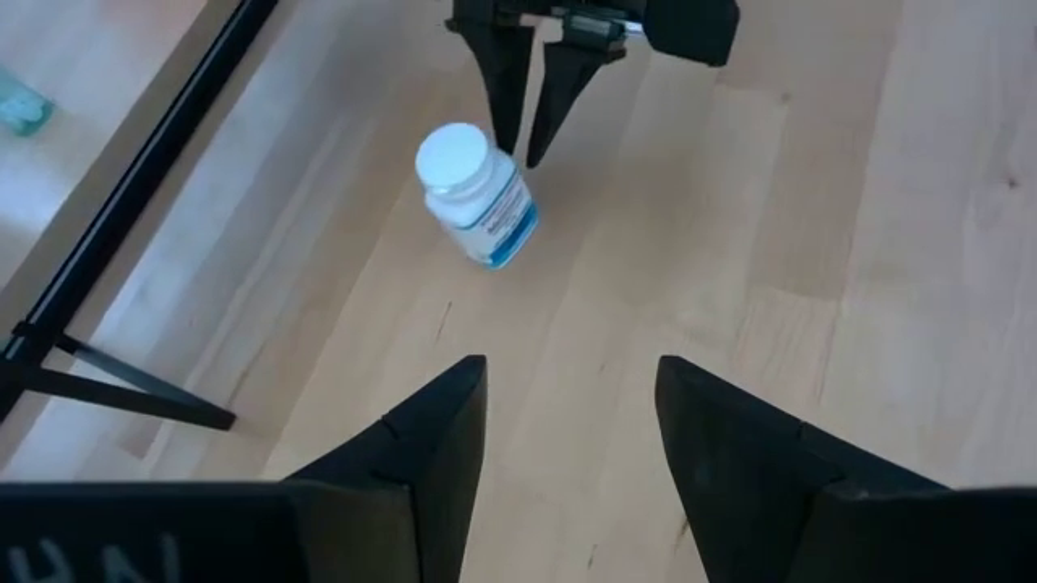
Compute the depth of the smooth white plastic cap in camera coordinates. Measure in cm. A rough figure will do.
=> 27
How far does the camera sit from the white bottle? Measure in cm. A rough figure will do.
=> 27
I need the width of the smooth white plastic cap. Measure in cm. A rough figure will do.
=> 4
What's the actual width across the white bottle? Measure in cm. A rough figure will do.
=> 5
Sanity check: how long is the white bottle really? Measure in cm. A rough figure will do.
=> 9
